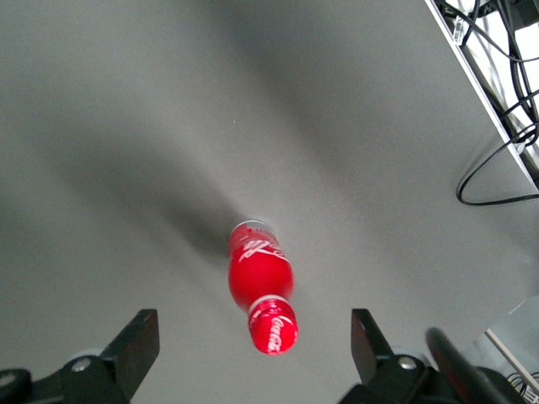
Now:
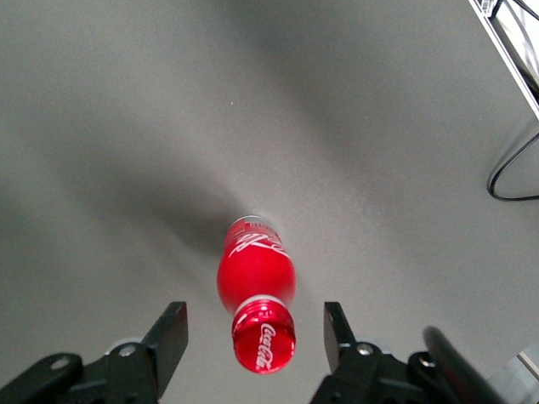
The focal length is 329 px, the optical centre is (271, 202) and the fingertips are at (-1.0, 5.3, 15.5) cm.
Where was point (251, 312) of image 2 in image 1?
[263, 309]
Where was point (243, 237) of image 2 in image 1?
[249, 244]
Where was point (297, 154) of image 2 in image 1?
[291, 166]
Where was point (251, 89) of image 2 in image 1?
[249, 108]
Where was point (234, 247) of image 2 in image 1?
[242, 252]
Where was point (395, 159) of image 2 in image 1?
[377, 170]
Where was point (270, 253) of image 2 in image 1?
[274, 258]
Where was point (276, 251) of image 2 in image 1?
[278, 256]
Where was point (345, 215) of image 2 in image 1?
[333, 219]
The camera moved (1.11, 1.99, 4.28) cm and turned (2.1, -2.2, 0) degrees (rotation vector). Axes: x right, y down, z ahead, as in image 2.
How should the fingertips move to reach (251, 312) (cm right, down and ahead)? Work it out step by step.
In image 1: (263, 309)
Lens distortion: small
Without the rotation = (263, 309) rotated by (-2.1, 2.2, 0) degrees = (276, 322)
Disparity in x = 276 - 251 = 25 px
Pixels from centre = 276 - 271 = 5 px
Depth = (focal length * move right - pixels from centre * move ahead) / disparity = (329 * 1.11 - 5 * 4.28) / 25 = (365.19 - 21.4) / 25 = 343.79 / 25 = 13.8 cm
Right of the camera = (x - centre x) * depth / focal length = (251 - 271) * 13.8 / 329 = -0.8 cm
Down from the camera = (y - centre y) * depth / focal length = (312 - 202) * 13.8 / 329 = 4.6 cm
Offset = (right, down, depth) - fingertips = (-0.8, 4.6, 13.8) - (-1.0, 5.3, 15.5) = (0.2, -0.7, -1.7) cm
If I closed now, would that point be between the fingertips? yes
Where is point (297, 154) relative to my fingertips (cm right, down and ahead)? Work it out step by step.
In image 1: (291, 166)
Lens distortion: small
Without the rotation = (291, 166) rotated by (-2.1, 2.2, 0) degrees = (304, 178)
Disparity in y = 178 - 154 = 24 px
Pixels from centre = 178 - 202 = -24 px
Depth = (focal length * move down - pixels from centre * move ahead) / disparity = (329 * 1.99 - (-24) * 4.28) / 24 = (654.71 - (-102.72)) / 24 = 757.43 / 24 = 31.6 cm
Right of the camera = (x - centre x) * depth / focal length = (297 - 271) * 31.6 / 329 = 2.5 cm
Down from the camera = (y - centre y) * depth / focal length = (154 - 202) * 31.6 / 329 = -4.6 cm
Offset = (right, down, depth) - fingertips = (2.5, -4.6, 31.6) - (-1.0, 5.3, 15.5) = (3.5, -9.9, 16.1) cm
If I closed now, would that point be between the fingertips? no
